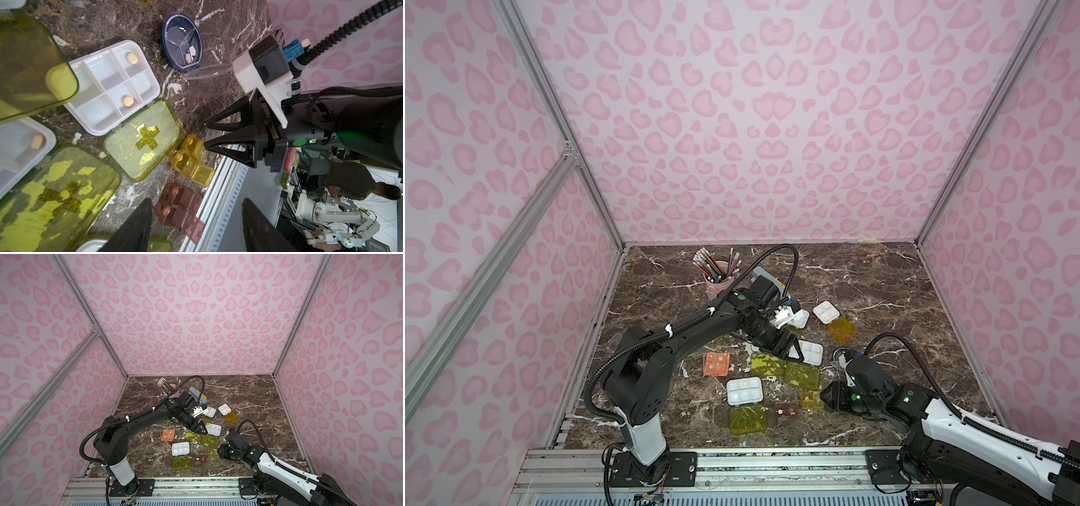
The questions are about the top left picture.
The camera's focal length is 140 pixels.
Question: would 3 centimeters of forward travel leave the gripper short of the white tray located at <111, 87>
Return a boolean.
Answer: true

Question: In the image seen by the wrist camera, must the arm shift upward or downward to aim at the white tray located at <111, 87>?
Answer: up

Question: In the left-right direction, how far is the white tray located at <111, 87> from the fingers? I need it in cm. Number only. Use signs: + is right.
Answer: -8.8

